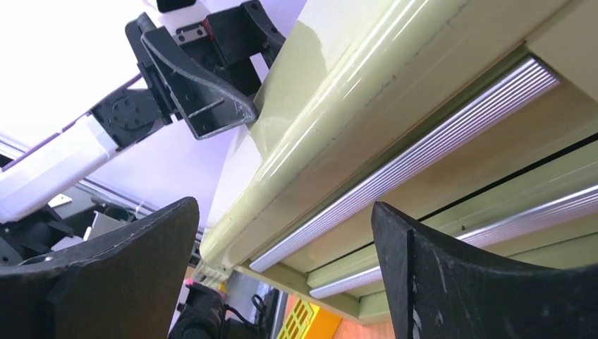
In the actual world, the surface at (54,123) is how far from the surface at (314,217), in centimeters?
Around 81.5cm.
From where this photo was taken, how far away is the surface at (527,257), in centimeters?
It's roughly 16.5cm from the lens.
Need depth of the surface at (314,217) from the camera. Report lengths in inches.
It's 7.1in away.
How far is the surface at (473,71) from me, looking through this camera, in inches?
It's 3.8in away.
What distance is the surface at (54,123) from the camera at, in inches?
28.4in from the camera.
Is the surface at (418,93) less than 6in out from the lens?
yes
